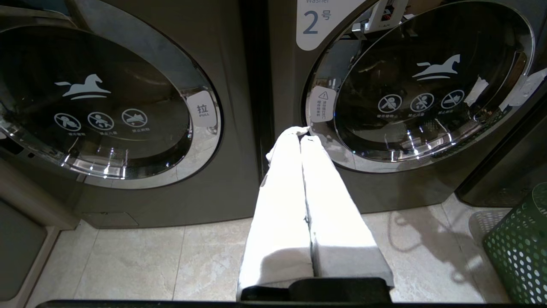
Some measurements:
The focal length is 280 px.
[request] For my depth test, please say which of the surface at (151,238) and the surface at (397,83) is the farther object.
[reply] The surface at (151,238) is the farther one.
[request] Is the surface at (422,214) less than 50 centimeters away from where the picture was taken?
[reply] no
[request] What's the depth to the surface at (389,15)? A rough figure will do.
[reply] About 48 centimeters.
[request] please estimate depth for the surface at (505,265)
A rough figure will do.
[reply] Looks like 87 centimeters.
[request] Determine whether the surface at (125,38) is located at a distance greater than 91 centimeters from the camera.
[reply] no
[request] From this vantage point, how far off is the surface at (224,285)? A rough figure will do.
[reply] Maybe 94 centimeters.
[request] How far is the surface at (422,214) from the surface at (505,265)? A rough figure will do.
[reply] Roughly 28 centimeters in a straight line.
